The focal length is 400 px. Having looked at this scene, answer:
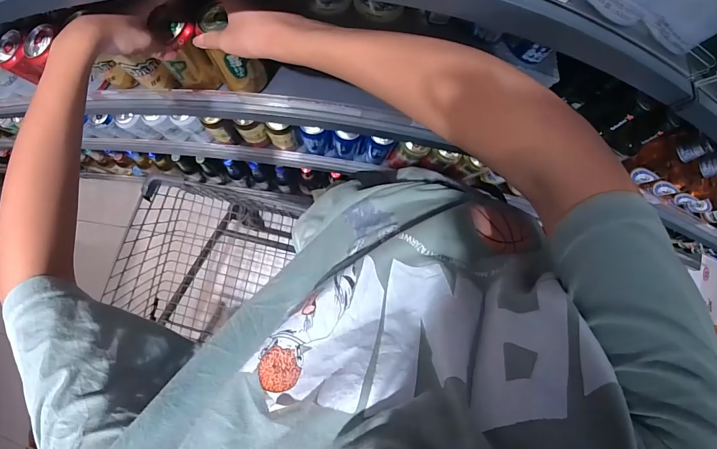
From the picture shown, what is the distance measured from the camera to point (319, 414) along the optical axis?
190mm

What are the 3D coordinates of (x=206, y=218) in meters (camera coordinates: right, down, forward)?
(-0.377, -0.021, 0.955)

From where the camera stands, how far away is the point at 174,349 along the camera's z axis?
29.5cm

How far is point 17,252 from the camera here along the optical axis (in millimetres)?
238

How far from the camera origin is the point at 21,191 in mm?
245

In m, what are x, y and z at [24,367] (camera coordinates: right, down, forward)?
(-0.237, 0.099, 0.202)

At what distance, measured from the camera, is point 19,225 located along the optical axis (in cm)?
24.1

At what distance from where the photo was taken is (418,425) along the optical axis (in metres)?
0.169

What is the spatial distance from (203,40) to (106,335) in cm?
31.9

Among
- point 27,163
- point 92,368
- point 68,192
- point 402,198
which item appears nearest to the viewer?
point 92,368

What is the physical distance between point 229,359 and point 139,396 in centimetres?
7.2

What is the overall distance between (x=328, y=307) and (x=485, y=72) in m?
0.183

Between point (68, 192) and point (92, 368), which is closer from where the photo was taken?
point (92, 368)

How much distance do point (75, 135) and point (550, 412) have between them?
400mm

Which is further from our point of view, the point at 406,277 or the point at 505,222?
the point at 505,222

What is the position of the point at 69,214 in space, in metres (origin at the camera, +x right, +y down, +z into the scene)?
(-0.250, -0.016, 0.288)

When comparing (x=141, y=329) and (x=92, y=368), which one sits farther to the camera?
(x=141, y=329)

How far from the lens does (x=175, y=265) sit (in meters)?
0.955

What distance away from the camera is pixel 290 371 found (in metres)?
0.224

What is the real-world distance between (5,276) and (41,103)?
0.515 ft

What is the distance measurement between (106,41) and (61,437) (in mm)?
342

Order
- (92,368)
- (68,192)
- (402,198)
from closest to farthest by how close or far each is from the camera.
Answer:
(92,368) < (68,192) < (402,198)

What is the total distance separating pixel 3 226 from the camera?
239 mm
